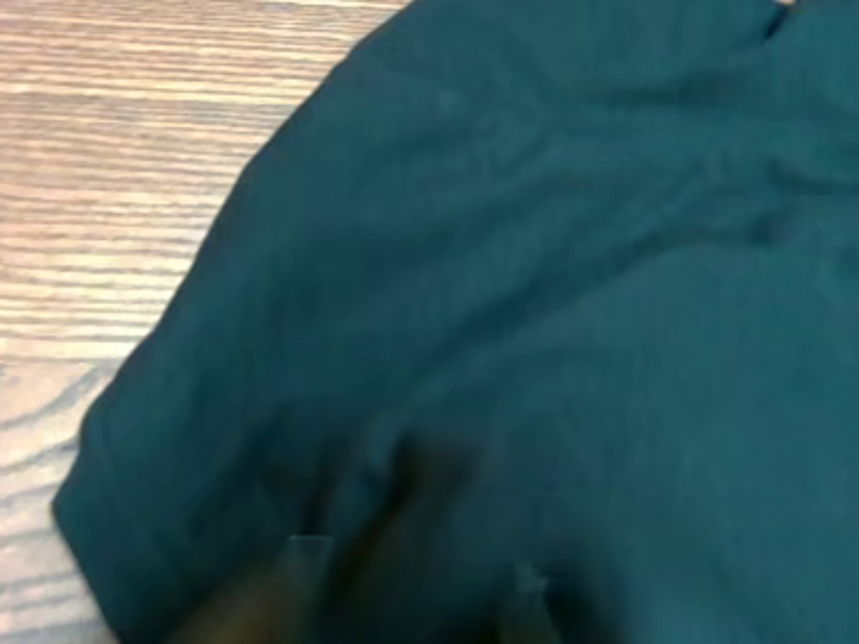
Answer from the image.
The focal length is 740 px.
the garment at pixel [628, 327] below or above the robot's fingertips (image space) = Above
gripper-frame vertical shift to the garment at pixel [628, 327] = Down: 3.5 centimeters
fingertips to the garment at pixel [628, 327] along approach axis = 13.9 centimeters
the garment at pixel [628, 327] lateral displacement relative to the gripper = Right: 7.1 centimeters
